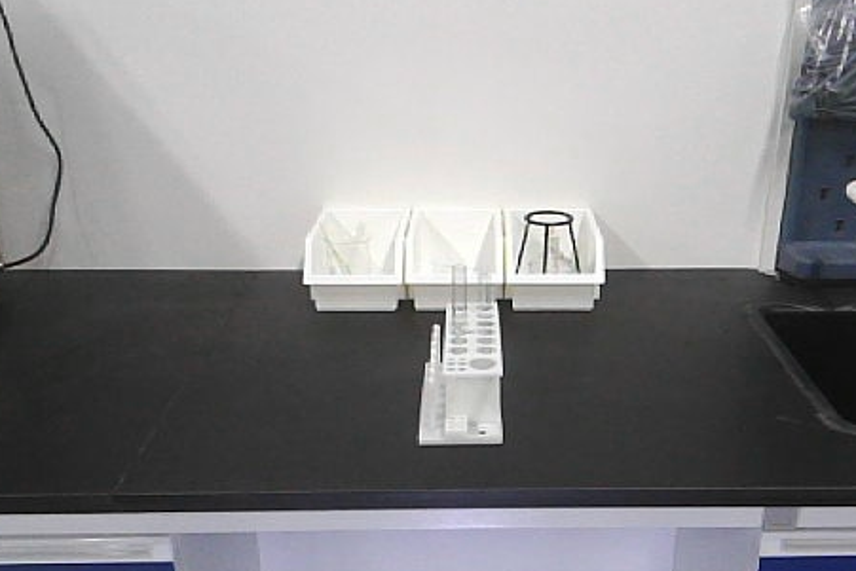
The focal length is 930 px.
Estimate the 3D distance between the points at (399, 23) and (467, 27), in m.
0.111
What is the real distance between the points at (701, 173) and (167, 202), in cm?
92.7
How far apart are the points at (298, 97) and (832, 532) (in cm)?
108.3
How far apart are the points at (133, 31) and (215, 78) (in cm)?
14.4
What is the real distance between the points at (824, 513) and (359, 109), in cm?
99.4
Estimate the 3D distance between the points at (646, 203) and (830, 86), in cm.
34.1
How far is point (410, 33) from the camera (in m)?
1.518
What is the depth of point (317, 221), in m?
1.625
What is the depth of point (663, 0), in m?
1.490
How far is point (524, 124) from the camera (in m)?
1.572
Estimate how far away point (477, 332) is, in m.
1.183
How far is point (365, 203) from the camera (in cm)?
161.5
